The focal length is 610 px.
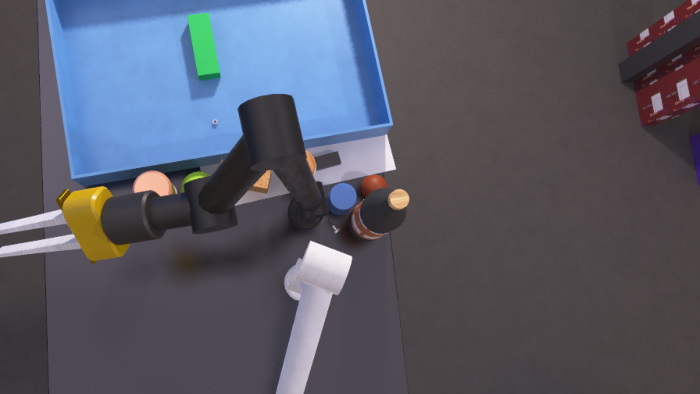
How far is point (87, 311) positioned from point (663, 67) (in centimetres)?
204.5

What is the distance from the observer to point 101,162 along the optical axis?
46.45 inches

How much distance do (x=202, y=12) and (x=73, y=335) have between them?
67.7cm

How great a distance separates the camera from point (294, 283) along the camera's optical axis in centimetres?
100.4

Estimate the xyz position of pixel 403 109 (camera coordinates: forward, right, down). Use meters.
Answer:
(2.234, 0.194, -0.319)

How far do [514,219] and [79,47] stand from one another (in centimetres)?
156.3

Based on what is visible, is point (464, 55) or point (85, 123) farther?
point (464, 55)

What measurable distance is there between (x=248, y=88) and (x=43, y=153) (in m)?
0.410

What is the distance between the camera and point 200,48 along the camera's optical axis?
3.984ft

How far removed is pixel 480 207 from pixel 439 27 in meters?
0.692

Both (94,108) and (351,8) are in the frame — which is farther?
(351,8)

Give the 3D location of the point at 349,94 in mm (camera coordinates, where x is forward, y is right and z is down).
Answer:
(1273, -1, -211)

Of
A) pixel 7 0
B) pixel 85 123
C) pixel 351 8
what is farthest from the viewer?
pixel 7 0

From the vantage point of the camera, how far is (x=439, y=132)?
2239 millimetres

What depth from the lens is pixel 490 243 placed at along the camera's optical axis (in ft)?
7.209

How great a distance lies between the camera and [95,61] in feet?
3.971

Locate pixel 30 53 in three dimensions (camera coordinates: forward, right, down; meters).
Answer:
(2.079, -1.081, -0.485)

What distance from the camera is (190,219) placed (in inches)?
28.14

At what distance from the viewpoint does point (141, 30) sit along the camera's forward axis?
123.3 centimetres

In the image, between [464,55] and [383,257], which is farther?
[464,55]

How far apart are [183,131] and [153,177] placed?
168mm

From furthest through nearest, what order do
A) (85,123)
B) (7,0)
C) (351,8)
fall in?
(7,0) > (351,8) > (85,123)

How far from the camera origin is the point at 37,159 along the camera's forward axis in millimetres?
2025
